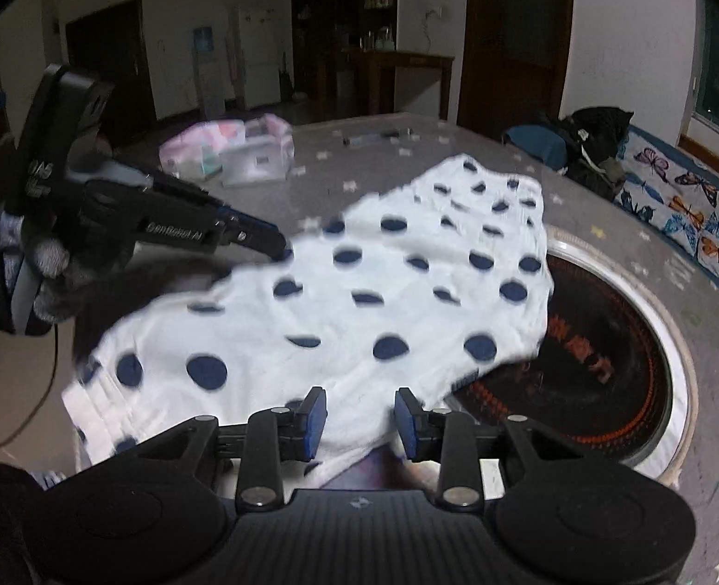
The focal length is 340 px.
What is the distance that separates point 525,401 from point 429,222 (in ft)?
0.579

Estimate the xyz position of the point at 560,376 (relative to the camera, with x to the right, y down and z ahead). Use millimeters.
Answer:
(140, 57, 204)

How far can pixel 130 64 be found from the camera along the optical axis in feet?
9.663

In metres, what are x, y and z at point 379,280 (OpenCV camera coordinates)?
(0.015, -0.009, 0.248)

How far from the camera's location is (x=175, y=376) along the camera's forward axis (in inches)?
6.29

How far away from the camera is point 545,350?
22.2cm

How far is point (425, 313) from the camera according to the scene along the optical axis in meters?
0.221

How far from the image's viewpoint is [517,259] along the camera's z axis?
0.275m

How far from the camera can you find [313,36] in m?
3.553

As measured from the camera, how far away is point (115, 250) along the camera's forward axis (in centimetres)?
14.5

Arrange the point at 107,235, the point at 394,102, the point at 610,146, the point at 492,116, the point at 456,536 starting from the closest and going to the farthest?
the point at 456,536 < the point at 107,235 < the point at 610,146 < the point at 492,116 < the point at 394,102

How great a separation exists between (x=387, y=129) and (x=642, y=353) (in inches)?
22.50

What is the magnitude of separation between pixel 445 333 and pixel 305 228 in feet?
0.609

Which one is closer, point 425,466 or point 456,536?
point 456,536

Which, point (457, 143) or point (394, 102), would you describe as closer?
point (457, 143)

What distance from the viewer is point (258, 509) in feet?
0.164

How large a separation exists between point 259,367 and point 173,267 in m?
0.183

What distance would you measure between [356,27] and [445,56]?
4.943 feet

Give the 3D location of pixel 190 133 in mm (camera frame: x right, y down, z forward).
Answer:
(-246, -235, 420)

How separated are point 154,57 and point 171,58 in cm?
23.3

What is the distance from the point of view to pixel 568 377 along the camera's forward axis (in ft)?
0.666

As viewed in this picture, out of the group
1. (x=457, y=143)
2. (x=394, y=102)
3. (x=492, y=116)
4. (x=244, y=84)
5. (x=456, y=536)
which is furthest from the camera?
(x=244, y=84)
